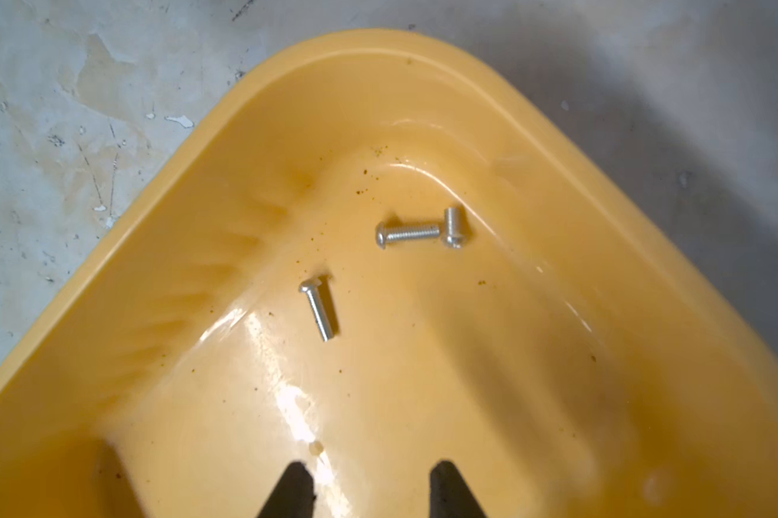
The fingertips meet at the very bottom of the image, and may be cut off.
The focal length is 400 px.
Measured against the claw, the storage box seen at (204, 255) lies left.
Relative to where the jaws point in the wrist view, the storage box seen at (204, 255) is 1.1 inches up.
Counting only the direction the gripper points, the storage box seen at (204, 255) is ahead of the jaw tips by 2.5 inches.
